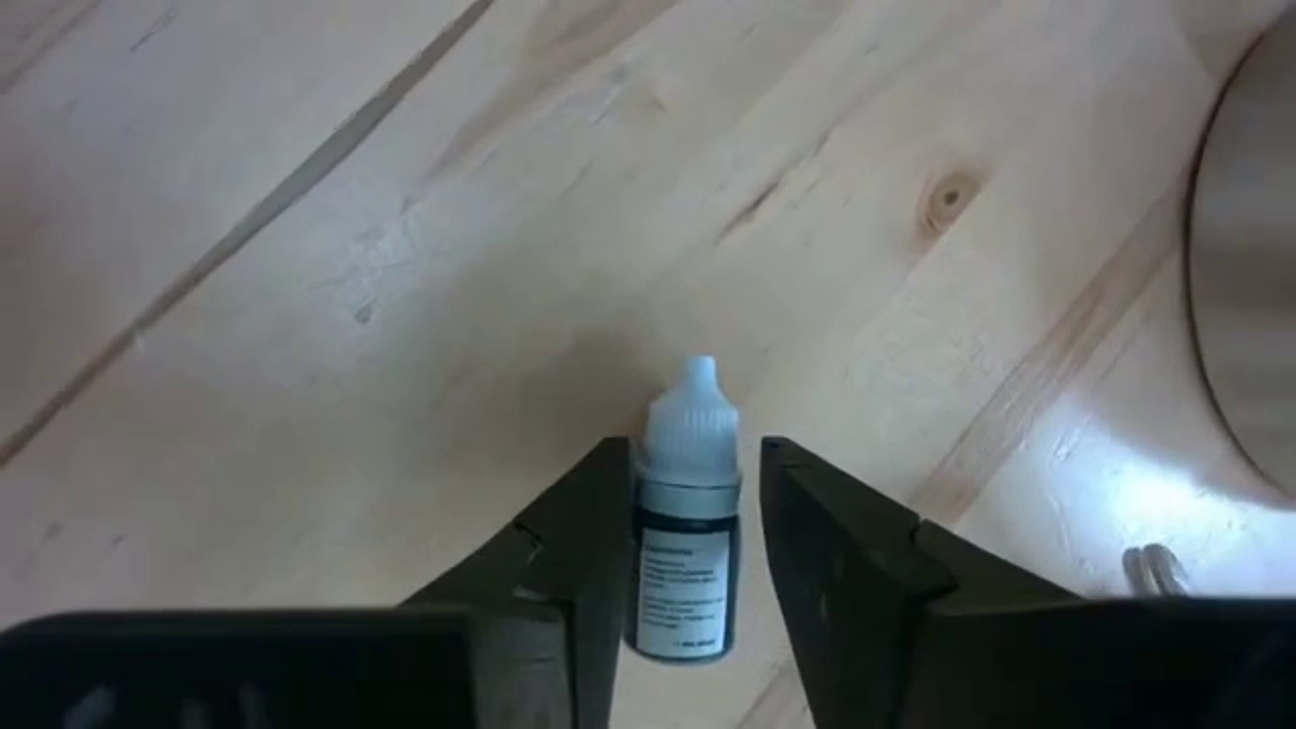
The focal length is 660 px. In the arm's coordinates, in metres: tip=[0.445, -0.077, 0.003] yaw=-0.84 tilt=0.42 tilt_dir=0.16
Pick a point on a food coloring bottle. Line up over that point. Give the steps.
Food coloring bottle: at (687, 529)
Spot straight below the gripper: (709, 474)
Offset right in the image ≈ -0.007 m
Offset up in the image ≈ -0.005 m
Image right, in the arm's axes = (cos(yaw), sin(yaw)) = (cos(-0.84), sin(-0.84)) = (0.667, -0.745)
Image up, in the arm's axes = (-sin(yaw), cos(yaw)) = (0.745, 0.667)
Move = offset right × image right + offset up × image up = -0.007 × (0.667, -0.745) + (-0.005) × (0.745, 0.667) = (-0.008, 0.002) m
Target = tip + move = (0.445, -0.077) + (-0.008, 0.002) = (0.437, -0.075) m
Length of the move = √((-0.008)² + 0.002²) = 0.008 m
Lined up to begin with (within 0.02 m)? 0.008 < 0.02, so yes
